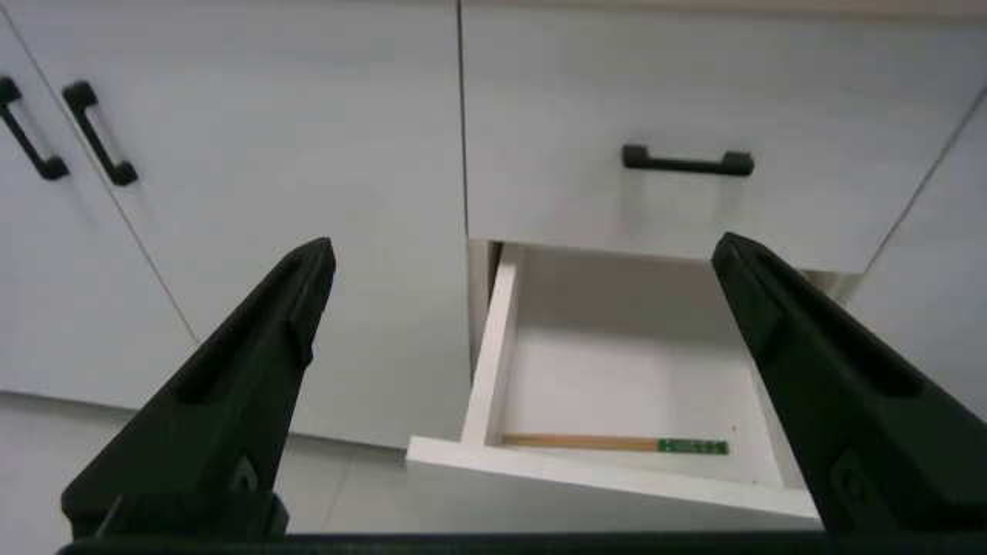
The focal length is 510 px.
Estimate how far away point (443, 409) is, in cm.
69.5
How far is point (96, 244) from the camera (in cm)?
59.1
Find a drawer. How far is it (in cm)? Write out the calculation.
Pixel: (835, 94)
Edge pixels: (466, 129), (943, 149)
Span in pixels = sqrt((943 - 466)**2 + (149 - 129)**2) = 477 px
Physical span ~ 37.8 cm
Depth = focal length * physical span / span in pixels = 510 * 37.8 / 477 = 40.4 cm
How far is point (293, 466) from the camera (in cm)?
85.9
